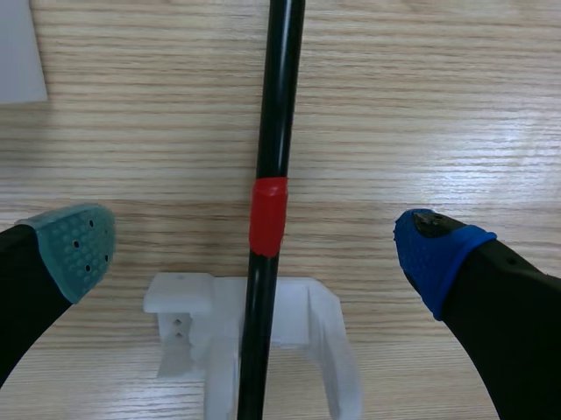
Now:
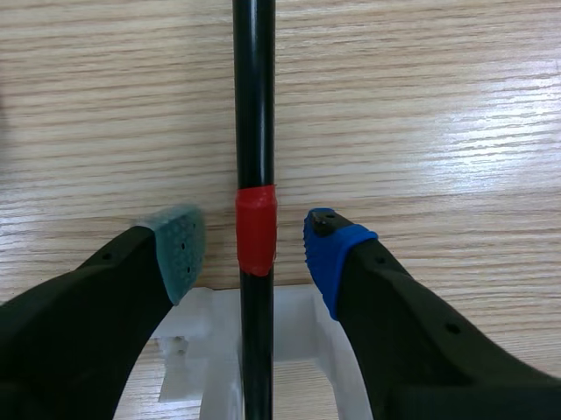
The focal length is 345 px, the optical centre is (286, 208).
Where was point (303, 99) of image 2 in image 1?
[315, 110]
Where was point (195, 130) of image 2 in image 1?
[219, 129]
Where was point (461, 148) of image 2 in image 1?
[443, 164]
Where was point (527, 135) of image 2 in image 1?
[498, 157]
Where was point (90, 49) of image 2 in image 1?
[137, 50]
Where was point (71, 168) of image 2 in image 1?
[102, 152]
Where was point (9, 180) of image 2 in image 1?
[43, 159]
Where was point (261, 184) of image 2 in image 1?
[277, 175]
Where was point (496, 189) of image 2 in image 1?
[471, 202]
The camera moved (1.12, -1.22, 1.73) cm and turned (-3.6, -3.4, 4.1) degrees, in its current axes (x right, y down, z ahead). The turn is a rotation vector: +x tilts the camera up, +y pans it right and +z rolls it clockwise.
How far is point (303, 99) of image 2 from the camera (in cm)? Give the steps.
Same point in image 1: (315, 110)
Lens distortion: small
Without the rotation = (315, 110) rotated by (3.6, 3.4, -4.1) degrees = (328, 83)
Disparity in x = 328 − 303 = 25 px
Pixels from centre = 328 − 286 = 42 px
Depth = (focal length × move right − pixels from centre × move ahead) ÷ disparity = (345 × 1.12 − 42 × 1.73) ÷ 25 = (386.4 − 72.66) ÷ 25 = 313.74 ÷ 25 = 12.5 cm
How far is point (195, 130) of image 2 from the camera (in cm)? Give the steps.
Same point in image 1: (219, 129)
Lens distortion: small
Without the rotation = (219, 129) rotated by (3.6, 3.4, -4.1) degrees = (233, 111)
Disparity in x = 233 − 195 = 38 px
Pixels from centre = 233 − 286 = -53 px
Depth = (focal length × move right − pixels from centre × move ahead) ÷ disparity = (345 × 1.12 − (-53) × 1.73) ÷ 38 = (386.4 − (-91.69)) ÷ 38 = 478.09 ÷ 38 = 12.6 cm
